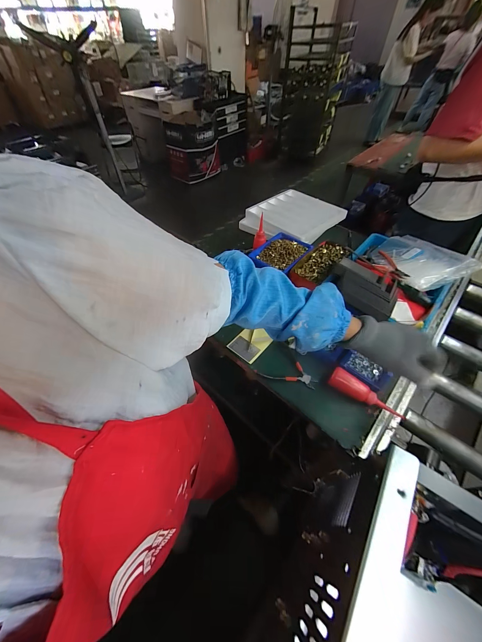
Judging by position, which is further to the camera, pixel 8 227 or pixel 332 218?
pixel 332 218

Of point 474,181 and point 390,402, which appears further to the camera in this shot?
point 474,181

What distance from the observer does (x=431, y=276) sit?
2.424ft

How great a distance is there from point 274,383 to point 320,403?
11.7 cm

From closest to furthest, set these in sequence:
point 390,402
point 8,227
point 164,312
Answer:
point 8,227 → point 164,312 → point 390,402

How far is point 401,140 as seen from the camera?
184.2 cm

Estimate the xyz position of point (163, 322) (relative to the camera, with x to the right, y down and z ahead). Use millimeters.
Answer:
(-65, 1, 199)

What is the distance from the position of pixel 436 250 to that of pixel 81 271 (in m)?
1.007

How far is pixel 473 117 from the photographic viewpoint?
0.792m

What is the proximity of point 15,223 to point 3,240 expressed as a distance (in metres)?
0.010

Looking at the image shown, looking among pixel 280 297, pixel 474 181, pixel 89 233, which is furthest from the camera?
pixel 474 181

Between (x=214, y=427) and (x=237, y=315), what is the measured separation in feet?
0.867

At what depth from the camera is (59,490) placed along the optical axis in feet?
0.434

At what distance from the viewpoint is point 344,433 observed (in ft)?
1.762

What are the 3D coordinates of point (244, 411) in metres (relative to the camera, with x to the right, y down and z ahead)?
(0.009, 0.388, 1.048)

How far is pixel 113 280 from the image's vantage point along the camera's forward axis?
14.7 centimetres

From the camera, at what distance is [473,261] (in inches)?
29.37

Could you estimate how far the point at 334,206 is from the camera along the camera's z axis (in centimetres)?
107.2

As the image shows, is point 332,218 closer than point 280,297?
No

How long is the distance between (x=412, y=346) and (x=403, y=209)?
1886mm

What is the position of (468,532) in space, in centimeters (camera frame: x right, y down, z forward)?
(21.5, 20.2, 24.3)

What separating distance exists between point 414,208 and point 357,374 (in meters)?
0.871

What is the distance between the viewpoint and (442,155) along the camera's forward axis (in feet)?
2.644
